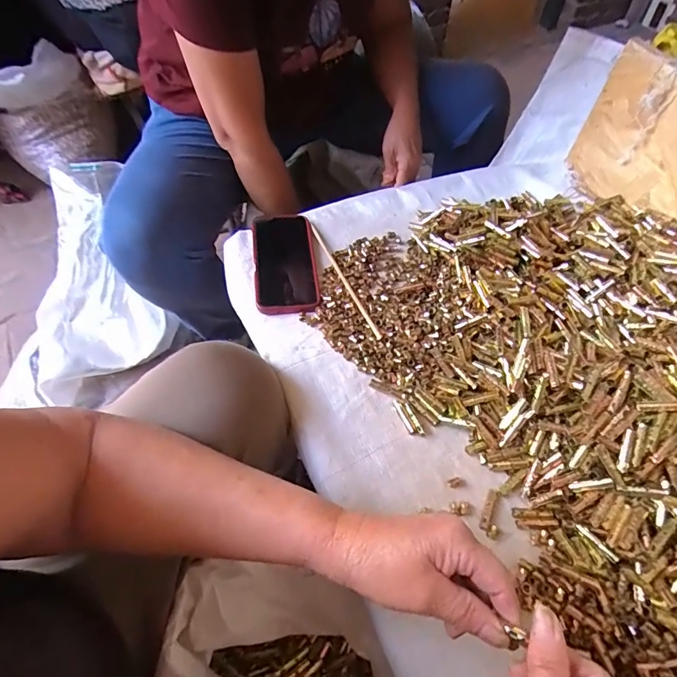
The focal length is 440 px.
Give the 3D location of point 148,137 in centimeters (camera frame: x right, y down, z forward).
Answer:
(-27.8, -29.7, 64.9)

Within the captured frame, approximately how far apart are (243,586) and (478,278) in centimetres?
41.5

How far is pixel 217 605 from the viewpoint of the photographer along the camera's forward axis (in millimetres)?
409

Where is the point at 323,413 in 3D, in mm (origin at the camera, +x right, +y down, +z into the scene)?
(-15, 79, 470)

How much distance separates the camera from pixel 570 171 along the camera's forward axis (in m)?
0.65

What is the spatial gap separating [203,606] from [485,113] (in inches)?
31.09

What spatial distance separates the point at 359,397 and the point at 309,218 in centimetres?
28.5

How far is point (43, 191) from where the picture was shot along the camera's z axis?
106.8 cm

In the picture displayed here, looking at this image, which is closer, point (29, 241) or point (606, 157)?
point (606, 157)

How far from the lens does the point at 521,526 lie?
0.42 m

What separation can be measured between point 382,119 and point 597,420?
0.56 m

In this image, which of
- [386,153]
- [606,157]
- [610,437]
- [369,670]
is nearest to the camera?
[610,437]

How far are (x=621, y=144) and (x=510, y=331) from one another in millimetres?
330

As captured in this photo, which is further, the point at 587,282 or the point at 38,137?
the point at 38,137

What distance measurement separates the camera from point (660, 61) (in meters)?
0.49

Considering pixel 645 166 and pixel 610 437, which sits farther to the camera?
pixel 645 166

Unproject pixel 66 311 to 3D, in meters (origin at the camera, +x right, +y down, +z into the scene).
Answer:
(-0.489, -0.050, 0.810)

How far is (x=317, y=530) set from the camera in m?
0.31

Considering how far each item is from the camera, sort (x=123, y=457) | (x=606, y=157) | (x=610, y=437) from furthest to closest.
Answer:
(x=606, y=157)
(x=610, y=437)
(x=123, y=457)

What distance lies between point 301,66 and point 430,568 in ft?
2.21

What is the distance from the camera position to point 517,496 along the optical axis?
43.1 centimetres

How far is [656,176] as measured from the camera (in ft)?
1.79

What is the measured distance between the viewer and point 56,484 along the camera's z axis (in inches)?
11.55
